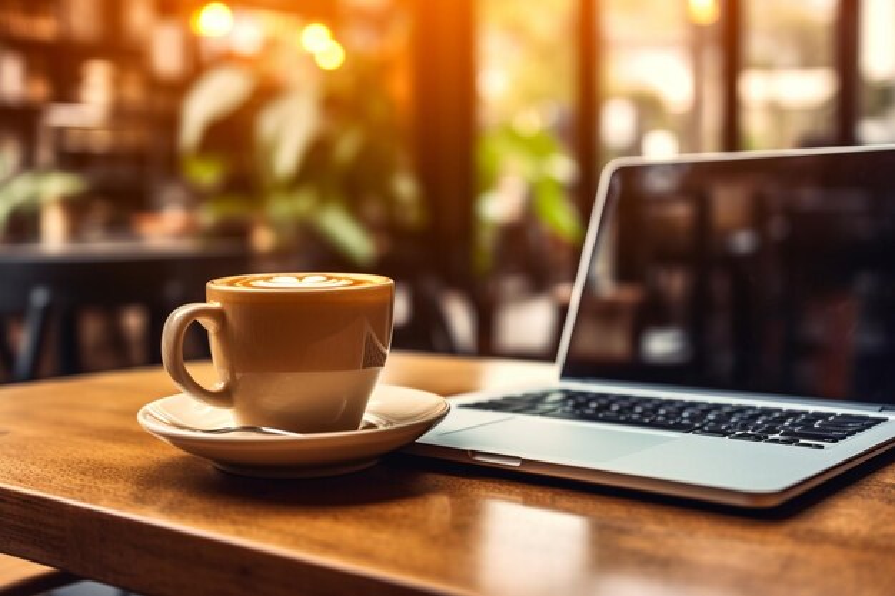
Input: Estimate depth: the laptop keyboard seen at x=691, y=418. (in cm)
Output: Roughly 86.5 centimetres.
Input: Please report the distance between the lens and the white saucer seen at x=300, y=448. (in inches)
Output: Its depth is about 29.3 inches.
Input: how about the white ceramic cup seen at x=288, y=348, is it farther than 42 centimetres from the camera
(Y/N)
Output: Y
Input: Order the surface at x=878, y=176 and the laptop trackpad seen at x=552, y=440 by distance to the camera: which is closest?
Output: The laptop trackpad seen at x=552, y=440 sits closer.
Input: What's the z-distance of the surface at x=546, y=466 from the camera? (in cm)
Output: The surface at x=546, y=466 sits about 76.6 centimetres away.
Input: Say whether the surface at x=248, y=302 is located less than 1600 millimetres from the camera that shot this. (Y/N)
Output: Y
